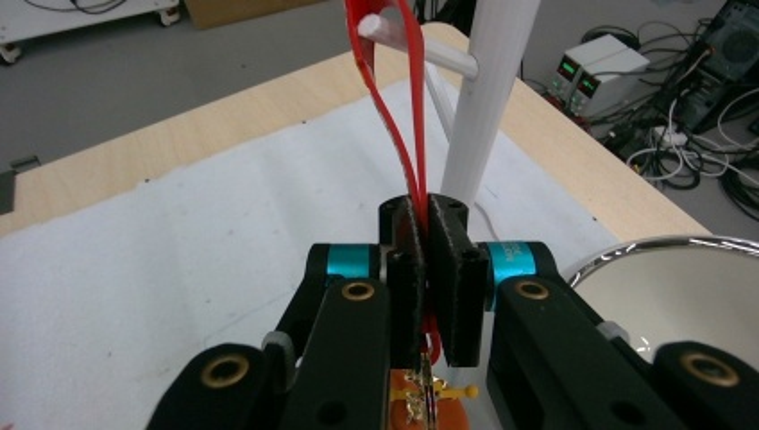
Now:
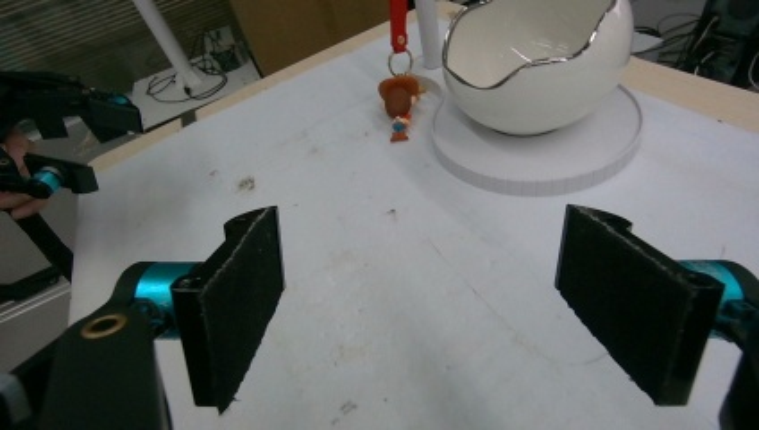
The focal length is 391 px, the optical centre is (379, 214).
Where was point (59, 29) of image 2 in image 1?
out of view
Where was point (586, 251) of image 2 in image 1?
on the gripper
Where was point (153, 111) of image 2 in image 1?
[17, 18]
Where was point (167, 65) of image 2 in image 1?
out of view
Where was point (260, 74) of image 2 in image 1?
out of view
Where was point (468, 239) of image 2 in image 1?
out of view
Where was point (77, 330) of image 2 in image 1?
on the gripper
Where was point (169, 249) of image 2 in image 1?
out of view
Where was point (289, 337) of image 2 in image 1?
out of view
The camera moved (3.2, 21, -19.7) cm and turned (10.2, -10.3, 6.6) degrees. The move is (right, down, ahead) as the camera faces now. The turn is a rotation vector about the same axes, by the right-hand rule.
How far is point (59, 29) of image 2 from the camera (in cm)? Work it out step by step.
In image 1: out of view, so can't triangulate
Depth ≈ 221.7 cm
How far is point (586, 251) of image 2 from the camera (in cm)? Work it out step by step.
In image 1: it moves with the camera, so can't triangulate
Depth ≈ 9.1 cm
